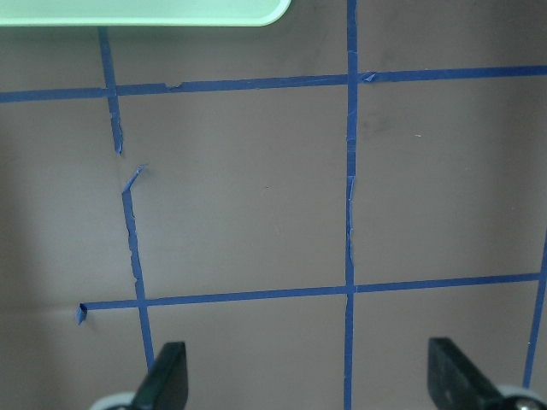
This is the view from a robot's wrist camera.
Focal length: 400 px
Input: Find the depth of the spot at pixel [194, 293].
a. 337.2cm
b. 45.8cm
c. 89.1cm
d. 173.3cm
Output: b
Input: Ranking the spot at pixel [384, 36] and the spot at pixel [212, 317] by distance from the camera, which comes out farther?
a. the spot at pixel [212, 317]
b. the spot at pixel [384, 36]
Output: a
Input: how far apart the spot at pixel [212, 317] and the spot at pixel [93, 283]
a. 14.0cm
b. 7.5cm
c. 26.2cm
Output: a
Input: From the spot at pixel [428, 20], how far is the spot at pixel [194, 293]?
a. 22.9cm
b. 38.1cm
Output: b
